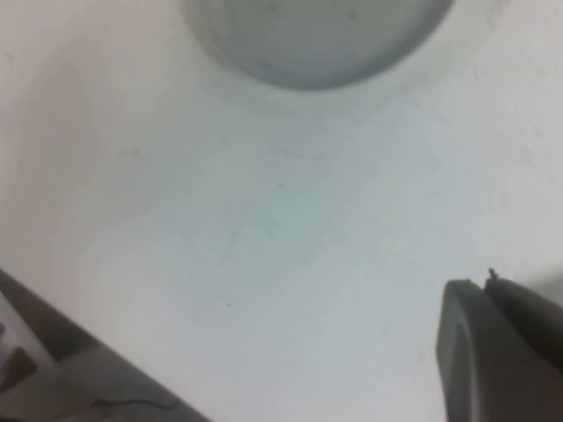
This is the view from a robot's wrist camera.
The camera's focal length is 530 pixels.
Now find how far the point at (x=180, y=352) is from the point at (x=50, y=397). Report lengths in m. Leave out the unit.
0.106
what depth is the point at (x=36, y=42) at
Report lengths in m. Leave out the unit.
0.435
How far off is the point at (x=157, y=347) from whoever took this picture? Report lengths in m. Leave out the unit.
0.378
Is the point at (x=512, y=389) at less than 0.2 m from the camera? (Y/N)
Y
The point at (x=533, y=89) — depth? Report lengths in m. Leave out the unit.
0.344
